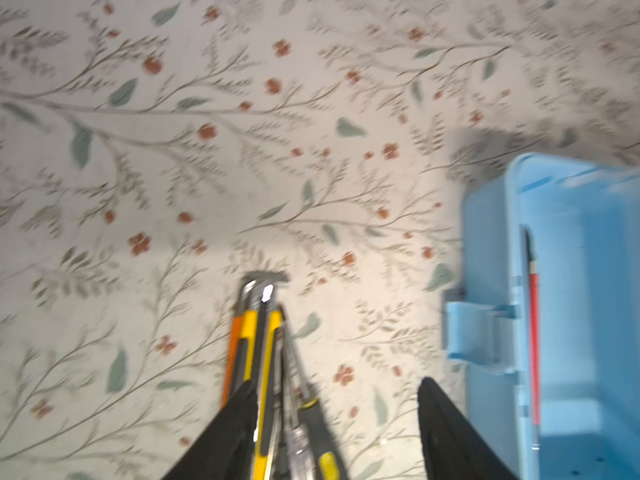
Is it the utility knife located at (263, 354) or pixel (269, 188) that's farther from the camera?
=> I'd go with pixel (269, 188).
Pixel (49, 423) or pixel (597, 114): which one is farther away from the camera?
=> The farther one is pixel (597, 114).
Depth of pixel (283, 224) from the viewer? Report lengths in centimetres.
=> Looks like 24.4 cm.
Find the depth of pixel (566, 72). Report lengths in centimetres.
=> It's about 30.5 cm away.
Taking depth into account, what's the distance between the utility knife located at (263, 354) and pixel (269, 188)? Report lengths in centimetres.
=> Just about 13.1 cm.
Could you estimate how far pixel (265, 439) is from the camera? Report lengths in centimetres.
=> Its depth is about 20.4 cm.
